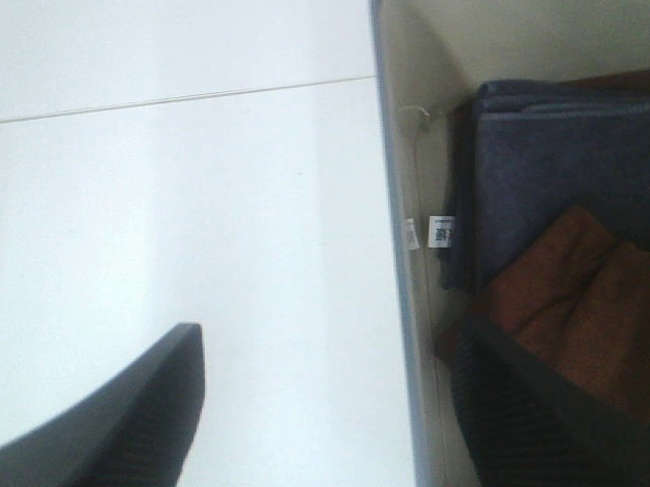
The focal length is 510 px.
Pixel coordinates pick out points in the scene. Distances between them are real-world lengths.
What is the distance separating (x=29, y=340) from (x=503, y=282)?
1.381ft

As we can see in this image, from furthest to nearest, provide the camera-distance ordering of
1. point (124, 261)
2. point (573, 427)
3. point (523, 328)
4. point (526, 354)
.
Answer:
point (124, 261) → point (523, 328) → point (526, 354) → point (573, 427)

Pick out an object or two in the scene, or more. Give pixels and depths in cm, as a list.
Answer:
- folded blue-grey towel (550, 171): 37.6 cm
- folded rust-brown towel (569, 303): 34.6 cm

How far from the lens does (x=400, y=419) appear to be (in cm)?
40.5

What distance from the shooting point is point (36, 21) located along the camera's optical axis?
0.546 metres

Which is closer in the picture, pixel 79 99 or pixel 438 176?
pixel 438 176

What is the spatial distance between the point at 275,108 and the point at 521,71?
21.2 cm

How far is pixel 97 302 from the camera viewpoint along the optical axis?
0.475 metres

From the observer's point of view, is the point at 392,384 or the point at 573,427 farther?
the point at 392,384

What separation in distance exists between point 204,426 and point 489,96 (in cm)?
34.9

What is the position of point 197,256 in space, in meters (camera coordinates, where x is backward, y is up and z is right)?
(-0.463, -0.011, -0.115)

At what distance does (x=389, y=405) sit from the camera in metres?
0.408

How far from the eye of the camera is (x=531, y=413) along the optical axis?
0.083 metres

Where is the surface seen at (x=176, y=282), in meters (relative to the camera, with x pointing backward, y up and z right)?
(-0.462, -0.035, -0.133)

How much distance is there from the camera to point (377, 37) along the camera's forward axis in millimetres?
263

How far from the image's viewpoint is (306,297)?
17.17 inches

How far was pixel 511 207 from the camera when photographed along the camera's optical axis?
38.1 centimetres

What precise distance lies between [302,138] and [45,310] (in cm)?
28.8
